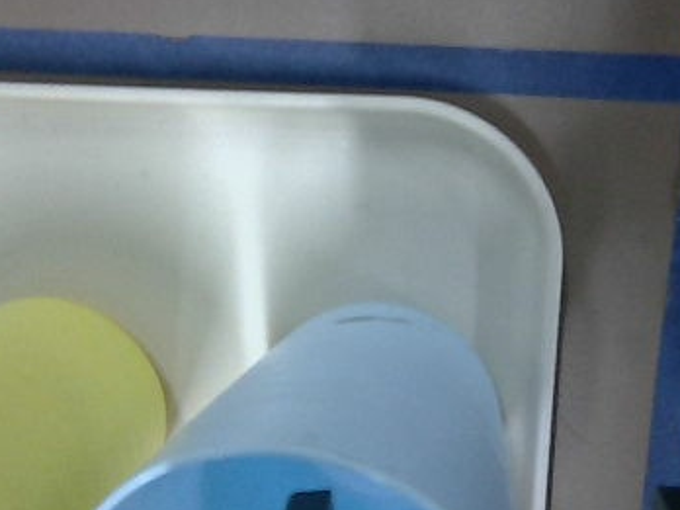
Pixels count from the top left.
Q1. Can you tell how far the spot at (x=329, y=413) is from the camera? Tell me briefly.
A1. The spot at (x=329, y=413) sits 14.8 centimetres from the camera.

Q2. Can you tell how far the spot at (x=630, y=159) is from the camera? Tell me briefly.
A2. The spot at (x=630, y=159) sits 19.3 centimetres from the camera.

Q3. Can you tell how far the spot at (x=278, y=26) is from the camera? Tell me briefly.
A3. The spot at (x=278, y=26) sits 20.0 centimetres from the camera.

